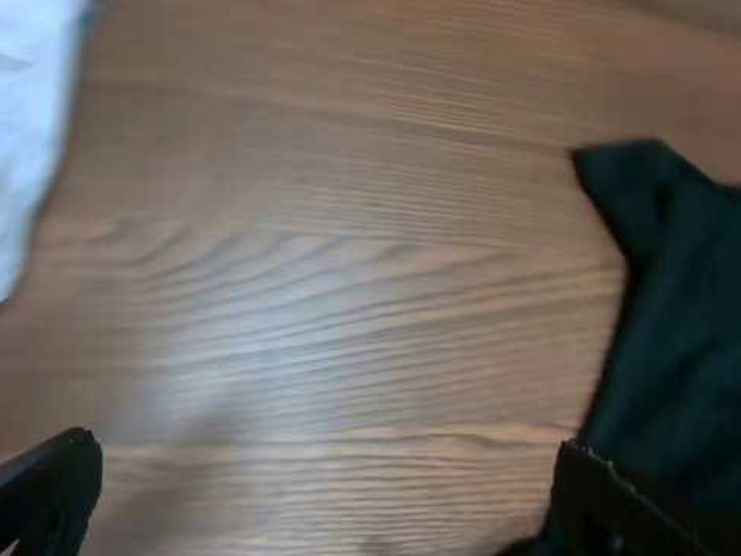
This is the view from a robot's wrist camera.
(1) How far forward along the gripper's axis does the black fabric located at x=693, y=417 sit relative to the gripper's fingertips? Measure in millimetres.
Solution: 215 millimetres
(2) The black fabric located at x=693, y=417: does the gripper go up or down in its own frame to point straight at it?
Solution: Down
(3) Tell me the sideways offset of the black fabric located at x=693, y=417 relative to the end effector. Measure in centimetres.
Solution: Right by 26.9 centimetres
